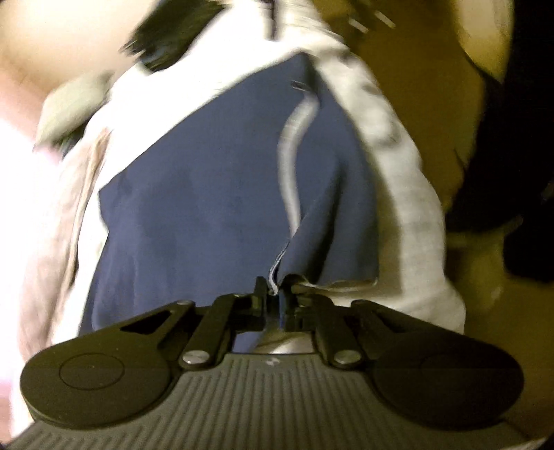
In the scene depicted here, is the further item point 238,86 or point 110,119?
point 110,119

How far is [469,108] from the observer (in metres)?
0.720

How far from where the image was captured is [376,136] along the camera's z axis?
0.186 meters

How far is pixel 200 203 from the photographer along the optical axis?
236 mm

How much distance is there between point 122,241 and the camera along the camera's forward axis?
0.284m

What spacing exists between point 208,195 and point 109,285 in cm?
17.8

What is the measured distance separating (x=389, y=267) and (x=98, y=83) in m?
1.189

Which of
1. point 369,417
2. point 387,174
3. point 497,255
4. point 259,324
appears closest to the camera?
point 369,417

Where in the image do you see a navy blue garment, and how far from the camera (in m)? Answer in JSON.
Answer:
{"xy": [208, 194], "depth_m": 0.235}

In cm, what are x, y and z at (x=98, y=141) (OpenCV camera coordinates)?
(-48.3, -23.3, 54.5)

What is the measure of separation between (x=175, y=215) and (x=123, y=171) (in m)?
0.195

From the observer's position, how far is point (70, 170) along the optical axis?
1.588 feet

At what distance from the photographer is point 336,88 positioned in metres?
0.216

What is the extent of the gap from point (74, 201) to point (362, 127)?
0.600 metres

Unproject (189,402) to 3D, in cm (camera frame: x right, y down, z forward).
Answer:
(-1.9, 3.8, 4.4)

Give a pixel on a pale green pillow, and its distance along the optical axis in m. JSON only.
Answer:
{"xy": [73, 104], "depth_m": 0.670}

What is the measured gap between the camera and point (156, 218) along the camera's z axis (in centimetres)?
26.2

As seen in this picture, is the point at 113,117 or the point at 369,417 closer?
the point at 369,417

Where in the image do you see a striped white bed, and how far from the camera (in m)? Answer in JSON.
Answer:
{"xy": [402, 194], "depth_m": 0.167}

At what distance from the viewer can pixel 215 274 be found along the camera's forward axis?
0.194m
